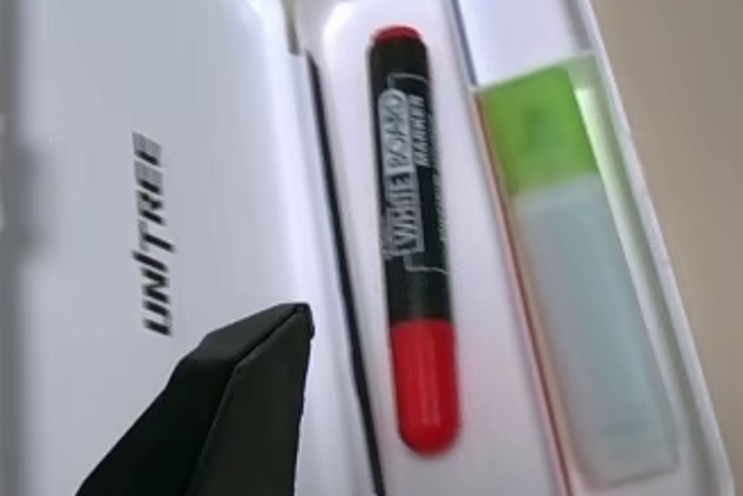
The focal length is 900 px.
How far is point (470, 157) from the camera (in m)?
0.26
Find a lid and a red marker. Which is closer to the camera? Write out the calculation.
Lid: at (146, 189), depth ≈ 21.8 cm
Red marker: at (413, 218), depth ≈ 24.1 cm
Compare the depths: 21.8 < 24.1
Answer: lid
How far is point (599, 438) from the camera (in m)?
0.22
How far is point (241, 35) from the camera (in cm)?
26.3
